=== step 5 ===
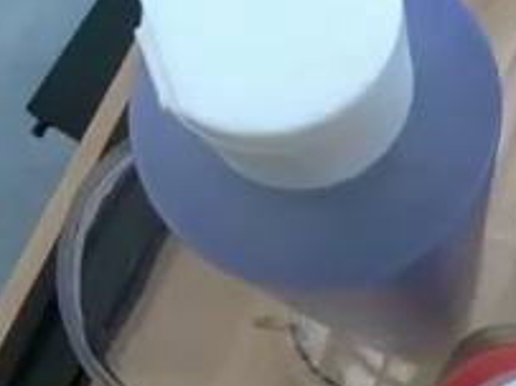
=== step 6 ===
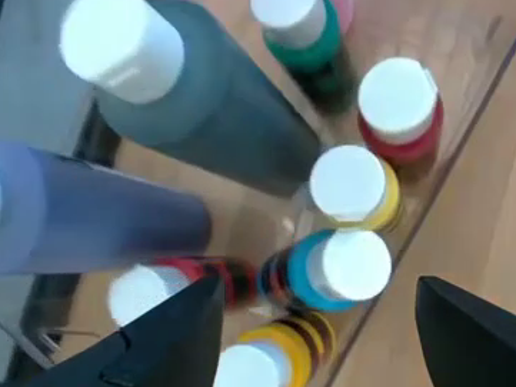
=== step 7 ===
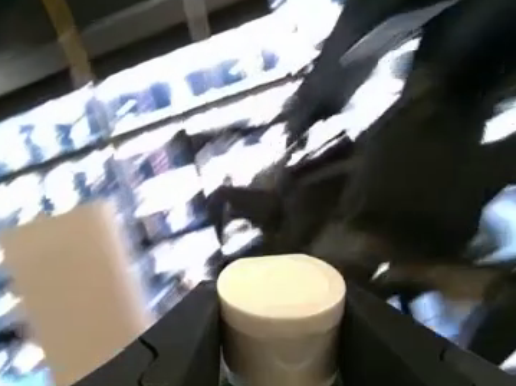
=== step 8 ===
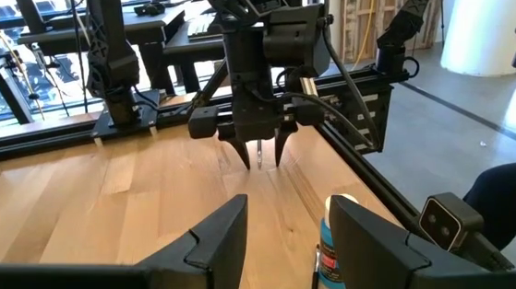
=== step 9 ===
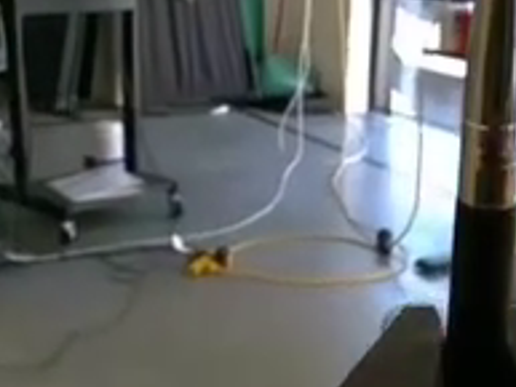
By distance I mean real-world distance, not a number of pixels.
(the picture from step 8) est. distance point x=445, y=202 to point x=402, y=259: 10.9 inches
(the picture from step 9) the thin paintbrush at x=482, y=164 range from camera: 3.4 inches
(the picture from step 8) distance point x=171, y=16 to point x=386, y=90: 29.3 inches
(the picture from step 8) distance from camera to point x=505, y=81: 104.4 inches
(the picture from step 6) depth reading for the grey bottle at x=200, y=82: 5.7 inches
